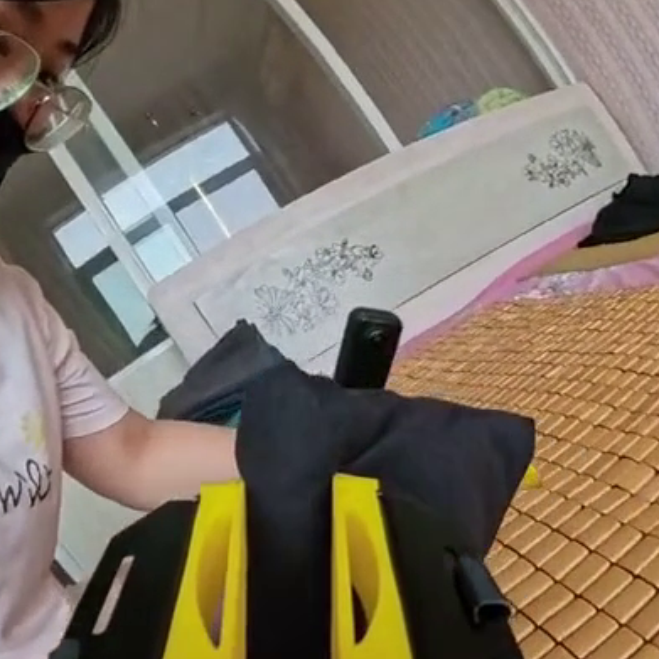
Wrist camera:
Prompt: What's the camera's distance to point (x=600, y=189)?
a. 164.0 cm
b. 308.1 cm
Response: a

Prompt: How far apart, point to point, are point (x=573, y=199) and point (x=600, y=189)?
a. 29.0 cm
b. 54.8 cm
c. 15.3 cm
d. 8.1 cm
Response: c

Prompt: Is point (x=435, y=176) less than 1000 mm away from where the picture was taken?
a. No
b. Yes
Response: a

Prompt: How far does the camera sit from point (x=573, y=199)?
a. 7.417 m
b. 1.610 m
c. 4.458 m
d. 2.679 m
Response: b

